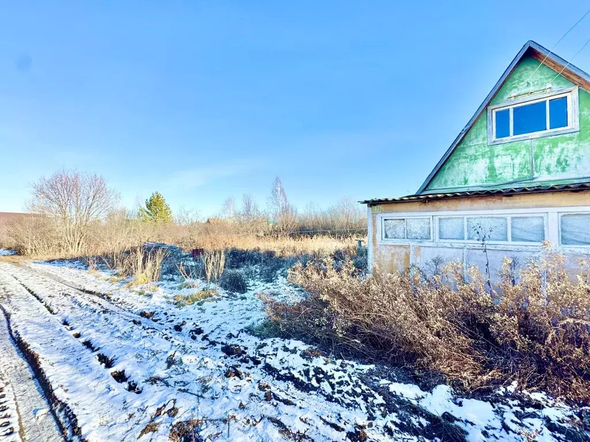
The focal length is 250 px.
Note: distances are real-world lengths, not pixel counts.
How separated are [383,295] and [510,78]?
7589mm

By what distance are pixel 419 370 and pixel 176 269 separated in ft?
28.7

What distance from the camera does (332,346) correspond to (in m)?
3.74

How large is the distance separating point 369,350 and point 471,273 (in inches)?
73.6

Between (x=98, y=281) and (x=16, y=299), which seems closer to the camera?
(x=16, y=299)

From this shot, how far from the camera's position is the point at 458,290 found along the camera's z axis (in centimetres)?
358

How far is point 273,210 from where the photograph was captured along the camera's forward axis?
27969mm

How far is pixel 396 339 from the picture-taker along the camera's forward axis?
3473mm

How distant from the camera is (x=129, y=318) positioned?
4.81m

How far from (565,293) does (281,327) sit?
3.74 meters

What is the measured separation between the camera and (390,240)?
6.46 m

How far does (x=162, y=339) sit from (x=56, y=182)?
18261mm

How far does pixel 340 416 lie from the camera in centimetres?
247

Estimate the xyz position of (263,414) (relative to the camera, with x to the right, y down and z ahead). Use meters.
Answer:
(-0.30, 1.86, 2.45)

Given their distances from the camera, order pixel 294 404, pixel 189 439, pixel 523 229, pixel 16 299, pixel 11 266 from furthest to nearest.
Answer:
pixel 11 266 → pixel 16 299 → pixel 523 229 → pixel 294 404 → pixel 189 439

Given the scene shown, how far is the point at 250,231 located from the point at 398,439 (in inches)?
808

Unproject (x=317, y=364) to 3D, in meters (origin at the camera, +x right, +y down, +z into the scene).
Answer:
(0.30, 1.89, 3.35)

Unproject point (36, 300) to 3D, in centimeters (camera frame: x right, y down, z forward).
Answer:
(-597, 184, 587)

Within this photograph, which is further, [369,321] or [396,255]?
[396,255]

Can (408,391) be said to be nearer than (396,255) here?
Yes

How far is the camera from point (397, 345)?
3.46m

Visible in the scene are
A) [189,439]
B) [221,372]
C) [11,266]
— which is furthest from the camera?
[11,266]

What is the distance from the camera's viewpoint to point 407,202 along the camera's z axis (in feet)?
20.2
